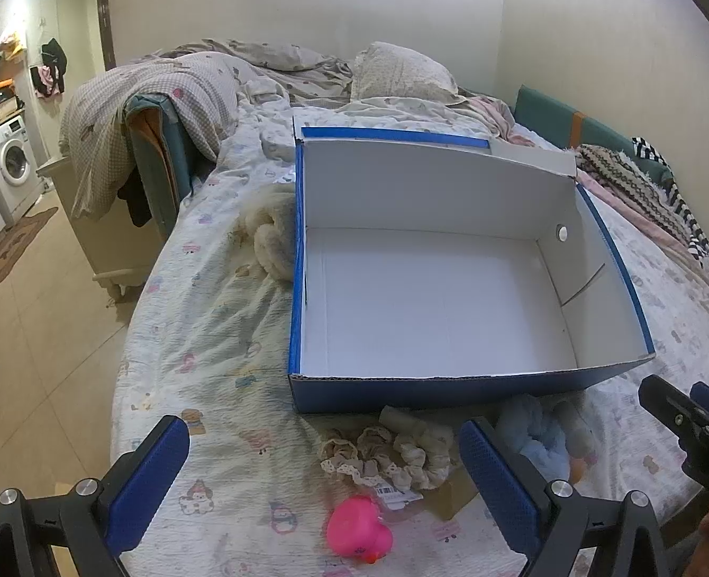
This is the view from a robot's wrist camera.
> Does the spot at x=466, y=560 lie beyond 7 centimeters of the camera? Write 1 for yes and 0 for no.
1
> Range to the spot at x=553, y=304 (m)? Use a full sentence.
The distance between the lens and the spot at x=553, y=304 is 0.367 meters.
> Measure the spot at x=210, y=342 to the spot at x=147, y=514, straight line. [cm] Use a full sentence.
The actual distance between the spot at x=210, y=342 and the spot at x=147, y=514 is close to 26.2 centimeters.
